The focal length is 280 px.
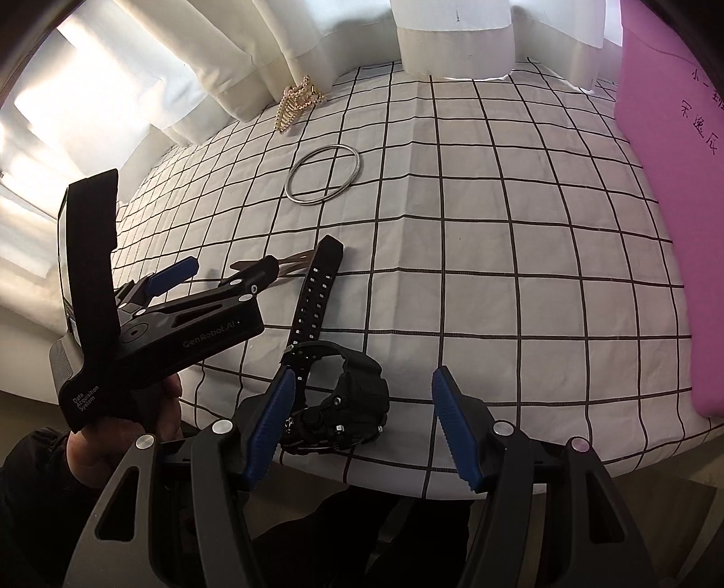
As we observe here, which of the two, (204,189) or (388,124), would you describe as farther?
(204,189)

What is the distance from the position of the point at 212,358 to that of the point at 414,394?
15.6 cm

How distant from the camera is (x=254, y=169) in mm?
257

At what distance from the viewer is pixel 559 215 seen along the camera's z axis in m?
0.144

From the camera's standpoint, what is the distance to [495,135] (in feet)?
0.585

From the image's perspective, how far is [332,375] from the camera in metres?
0.161

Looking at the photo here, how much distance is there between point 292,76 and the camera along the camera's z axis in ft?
0.790

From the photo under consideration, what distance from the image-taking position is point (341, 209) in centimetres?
19.8

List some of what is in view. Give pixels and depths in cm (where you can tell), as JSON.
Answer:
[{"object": "black wristwatch", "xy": [343, 398], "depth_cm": 11.2}, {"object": "pink box", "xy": [669, 190]}]

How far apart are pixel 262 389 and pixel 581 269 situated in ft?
0.723

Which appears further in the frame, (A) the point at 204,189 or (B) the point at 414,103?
(A) the point at 204,189

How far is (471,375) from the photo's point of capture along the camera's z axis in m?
0.137

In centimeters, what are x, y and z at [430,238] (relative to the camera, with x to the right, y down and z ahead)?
(4.3, -4.1, 16.8)

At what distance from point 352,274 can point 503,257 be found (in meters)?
0.095

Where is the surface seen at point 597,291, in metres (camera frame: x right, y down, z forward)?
(0.143, -0.007, 0.123)

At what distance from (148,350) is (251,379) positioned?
0.307 feet

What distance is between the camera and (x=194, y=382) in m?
0.195

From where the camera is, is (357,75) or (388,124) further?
(357,75)
